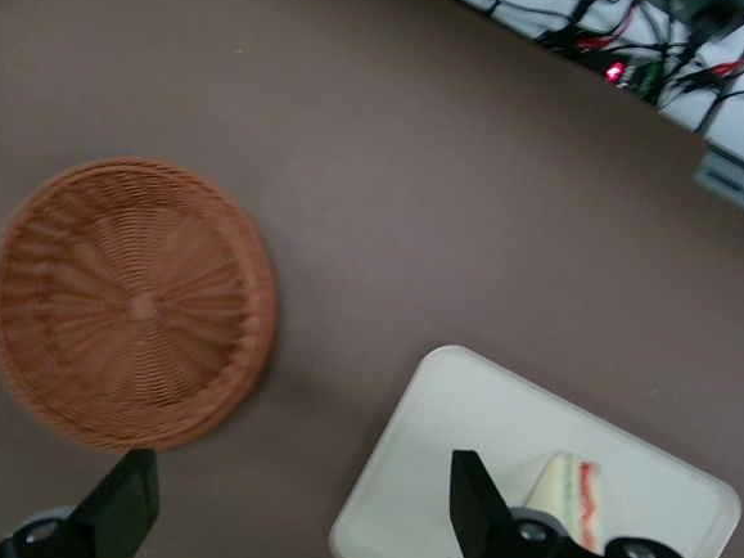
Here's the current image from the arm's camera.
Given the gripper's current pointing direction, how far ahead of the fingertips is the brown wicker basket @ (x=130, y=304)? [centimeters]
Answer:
37
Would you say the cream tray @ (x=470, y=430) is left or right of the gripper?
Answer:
right
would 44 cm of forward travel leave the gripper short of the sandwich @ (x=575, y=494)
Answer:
Nope.
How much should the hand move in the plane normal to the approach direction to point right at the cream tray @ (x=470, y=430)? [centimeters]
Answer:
right 15 / down 15
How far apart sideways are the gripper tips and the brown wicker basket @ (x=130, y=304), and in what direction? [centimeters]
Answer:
left 22
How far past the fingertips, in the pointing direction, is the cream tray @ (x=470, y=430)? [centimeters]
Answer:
35
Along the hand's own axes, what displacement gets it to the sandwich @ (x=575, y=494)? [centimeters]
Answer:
right 23 / down 18 / forward 27
